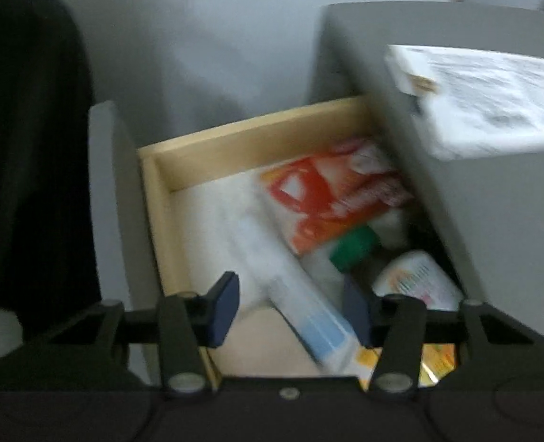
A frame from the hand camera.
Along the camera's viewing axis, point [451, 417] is 4.4 cm out.
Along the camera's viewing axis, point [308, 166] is 28.3 cm out.
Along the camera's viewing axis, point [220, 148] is 25.6 cm out.
